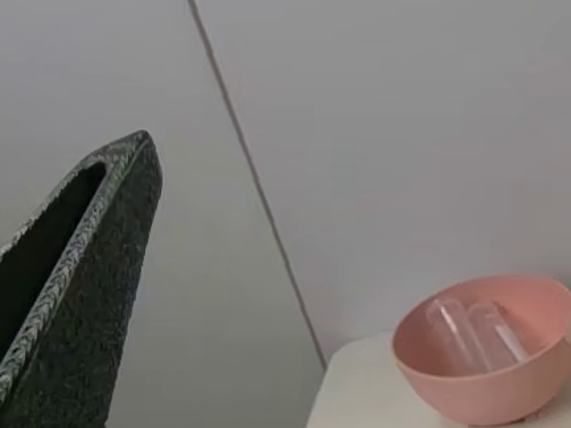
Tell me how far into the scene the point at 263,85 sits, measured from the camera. Around 29.8 inches
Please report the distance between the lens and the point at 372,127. Around 29.5 inches
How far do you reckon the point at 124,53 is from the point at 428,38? Around 10.4 inches
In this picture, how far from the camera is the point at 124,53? Around 30.3 inches
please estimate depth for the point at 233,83 Around 30.1 inches
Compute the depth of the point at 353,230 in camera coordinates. Around 31.5 inches
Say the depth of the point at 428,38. Around 27.6 inches
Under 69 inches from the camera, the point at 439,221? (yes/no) Yes
